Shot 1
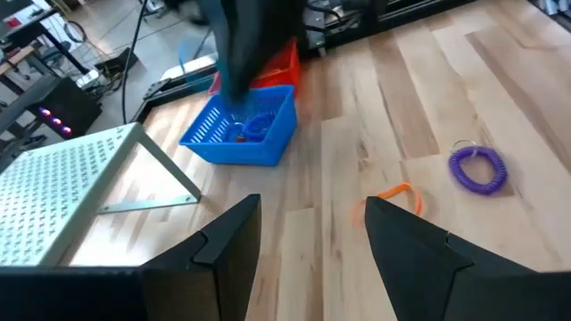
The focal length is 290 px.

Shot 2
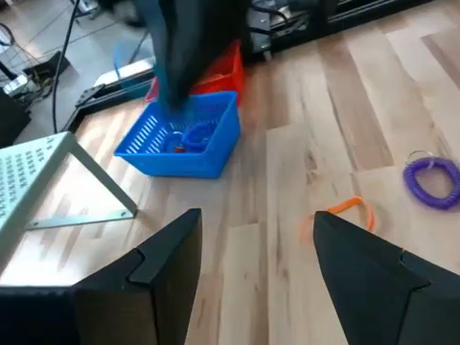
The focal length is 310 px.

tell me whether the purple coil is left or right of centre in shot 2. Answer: right
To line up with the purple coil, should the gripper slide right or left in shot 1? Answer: right
